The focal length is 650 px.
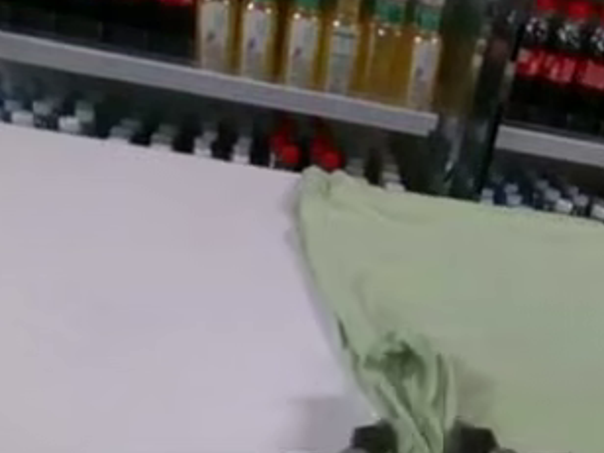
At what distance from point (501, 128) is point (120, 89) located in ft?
2.497

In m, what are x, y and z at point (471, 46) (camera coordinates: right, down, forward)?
(0.284, -0.299, 1.070)

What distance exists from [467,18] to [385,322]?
917 mm

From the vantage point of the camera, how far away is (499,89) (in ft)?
3.494

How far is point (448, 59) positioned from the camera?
3.780ft

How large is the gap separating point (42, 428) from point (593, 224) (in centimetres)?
39.9

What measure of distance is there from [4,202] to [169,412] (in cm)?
18.0

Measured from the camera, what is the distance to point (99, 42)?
44.87 inches

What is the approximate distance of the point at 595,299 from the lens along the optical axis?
0.361 metres

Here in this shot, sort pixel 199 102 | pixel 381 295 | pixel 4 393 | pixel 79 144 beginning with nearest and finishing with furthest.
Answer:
pixel 4 393, pixel 381 295, pixel 79 144, pixel 199 102

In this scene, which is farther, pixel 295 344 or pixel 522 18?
pixel 522 18

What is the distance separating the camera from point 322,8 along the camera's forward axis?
1.152m

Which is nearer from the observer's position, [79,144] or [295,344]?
[295,344]

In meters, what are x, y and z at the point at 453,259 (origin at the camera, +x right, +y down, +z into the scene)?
(0.092, 0.020, 0.379)

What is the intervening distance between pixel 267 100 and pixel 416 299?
2.851ft

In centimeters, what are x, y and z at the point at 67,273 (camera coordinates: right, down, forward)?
(-10.3, 2.2, 30.1)

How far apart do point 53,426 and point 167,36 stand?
1.020 metres

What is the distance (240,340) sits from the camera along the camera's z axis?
0.901ft

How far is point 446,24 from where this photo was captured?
1.192m

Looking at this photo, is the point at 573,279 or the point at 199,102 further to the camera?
the point at 199,102

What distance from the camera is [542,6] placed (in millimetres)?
1133

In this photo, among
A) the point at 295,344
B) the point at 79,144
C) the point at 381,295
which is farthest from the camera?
the point at 79,144

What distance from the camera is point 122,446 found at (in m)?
0.210
